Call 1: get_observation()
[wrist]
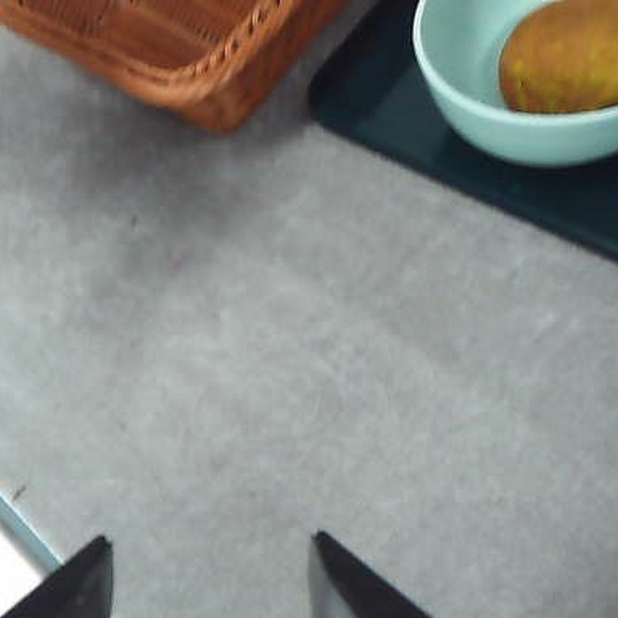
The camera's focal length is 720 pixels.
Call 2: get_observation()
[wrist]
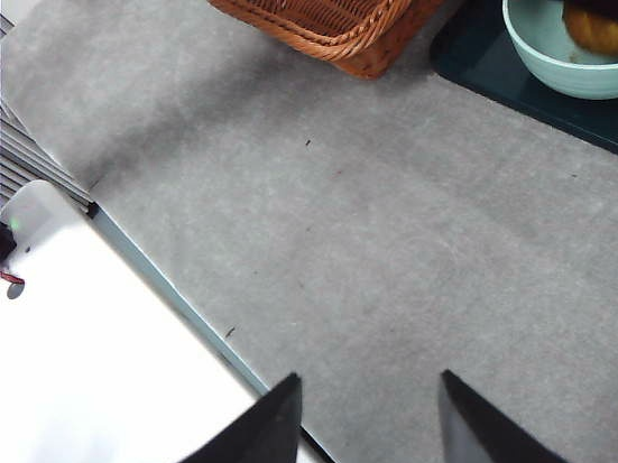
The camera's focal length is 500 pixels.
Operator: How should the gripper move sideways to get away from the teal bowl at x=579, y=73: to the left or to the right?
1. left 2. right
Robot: 1. left
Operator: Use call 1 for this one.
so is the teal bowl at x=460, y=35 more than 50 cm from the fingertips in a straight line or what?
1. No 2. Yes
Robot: 1. No
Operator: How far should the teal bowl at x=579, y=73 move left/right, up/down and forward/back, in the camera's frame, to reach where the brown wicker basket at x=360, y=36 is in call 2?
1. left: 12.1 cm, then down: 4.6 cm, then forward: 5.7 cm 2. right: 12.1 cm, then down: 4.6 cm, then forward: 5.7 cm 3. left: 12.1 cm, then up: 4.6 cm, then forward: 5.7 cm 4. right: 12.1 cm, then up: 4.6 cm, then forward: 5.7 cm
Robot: 3. left: 12.1 cm, then up: 4.6 cm, then forward: 5.7 cm
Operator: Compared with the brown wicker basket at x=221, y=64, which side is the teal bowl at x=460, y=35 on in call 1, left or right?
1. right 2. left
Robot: 1. right
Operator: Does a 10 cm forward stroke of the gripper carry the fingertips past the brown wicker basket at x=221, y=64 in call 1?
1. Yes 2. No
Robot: 2. No
